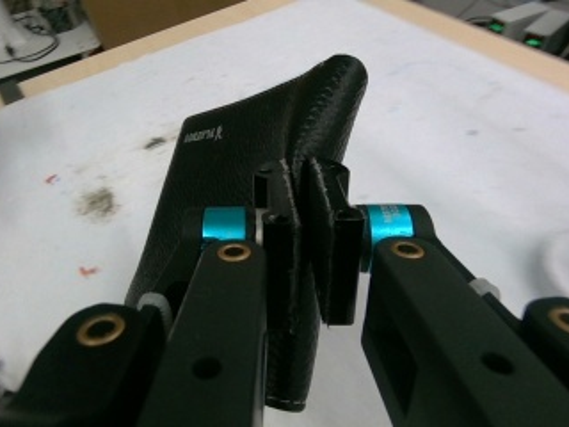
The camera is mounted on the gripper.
Tell me how much more distant point (416, 61) is than point (237, 134). Answer in cm. A rough figure will do. Digits only.
19
closer one? point (196, 303) / point (484, 253)
point (196, 303)
For my depth test, please say which of point (438, 57) and point (2, 178) is the farther object.
point (438, 57)
Estimate depth: point (251, 401). Answer in cm. A rough figure will do. Digits only.
5
